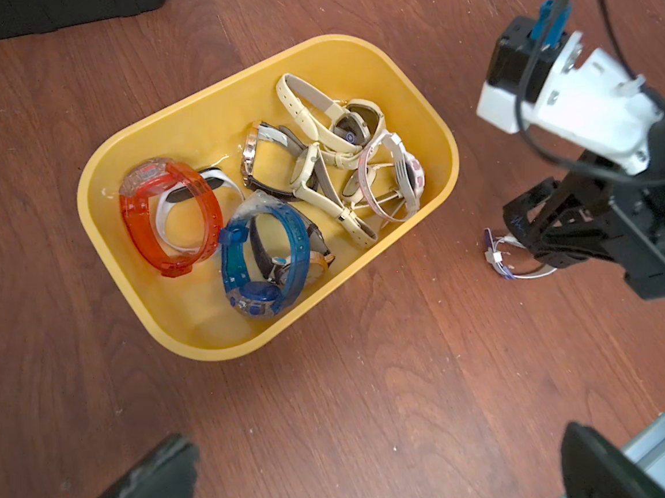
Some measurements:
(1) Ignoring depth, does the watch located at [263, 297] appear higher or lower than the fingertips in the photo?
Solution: higher
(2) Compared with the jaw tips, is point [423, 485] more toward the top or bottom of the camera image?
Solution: bottom
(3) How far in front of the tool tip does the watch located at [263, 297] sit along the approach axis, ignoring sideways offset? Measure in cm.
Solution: 15 centimetres
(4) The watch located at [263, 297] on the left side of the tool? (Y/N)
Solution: Y
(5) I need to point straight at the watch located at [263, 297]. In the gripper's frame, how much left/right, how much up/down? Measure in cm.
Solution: left by 8 centimetres, down by 8 centimetres
